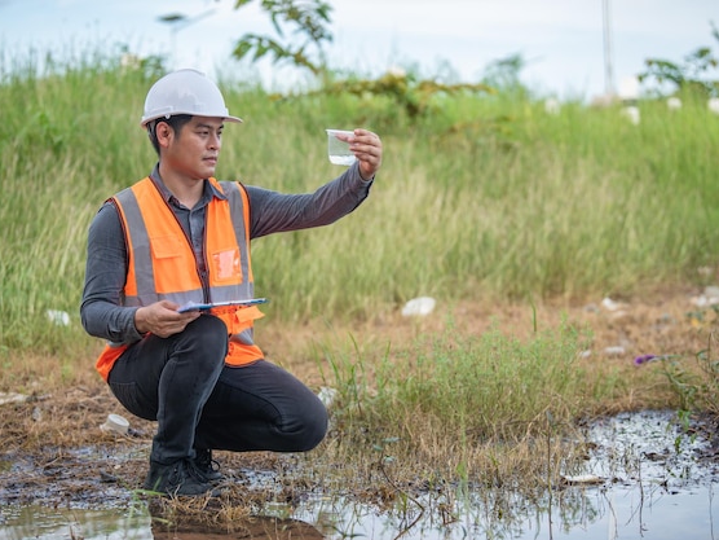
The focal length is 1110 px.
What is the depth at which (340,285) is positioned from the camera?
8.68 metres

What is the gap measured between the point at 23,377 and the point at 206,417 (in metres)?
2.49

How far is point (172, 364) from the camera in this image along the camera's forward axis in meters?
4.16

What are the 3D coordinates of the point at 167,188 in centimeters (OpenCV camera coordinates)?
(-76, -32, 440)

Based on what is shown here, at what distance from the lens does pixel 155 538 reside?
3.89m

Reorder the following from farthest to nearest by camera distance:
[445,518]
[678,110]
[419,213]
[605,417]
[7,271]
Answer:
[678,110]
[419,213]
[7,271]
[605,417]
[445,518]

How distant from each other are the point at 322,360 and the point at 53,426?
80.4 inches

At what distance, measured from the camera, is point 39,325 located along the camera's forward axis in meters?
7.31

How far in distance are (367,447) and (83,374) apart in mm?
2371

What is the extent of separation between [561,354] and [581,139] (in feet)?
24.0

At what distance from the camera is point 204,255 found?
4.36 metres

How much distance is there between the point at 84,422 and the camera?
5.77m

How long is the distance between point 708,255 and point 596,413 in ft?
17.5

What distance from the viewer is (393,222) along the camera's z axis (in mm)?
9505

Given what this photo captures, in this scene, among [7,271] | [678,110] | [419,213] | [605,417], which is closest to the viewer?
[605,417]

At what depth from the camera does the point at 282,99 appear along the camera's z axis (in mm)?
11670

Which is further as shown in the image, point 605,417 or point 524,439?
point 605,417

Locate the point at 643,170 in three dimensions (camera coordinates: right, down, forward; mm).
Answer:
(3132, -1099, 12283)

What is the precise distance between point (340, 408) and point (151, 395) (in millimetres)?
1461

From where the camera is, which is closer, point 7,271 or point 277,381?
point 277,381

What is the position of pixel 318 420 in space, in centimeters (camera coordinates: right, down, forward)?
(-16, 60, 446)

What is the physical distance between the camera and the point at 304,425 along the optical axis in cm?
443

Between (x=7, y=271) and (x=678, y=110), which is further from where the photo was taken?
(x=678, y=110)
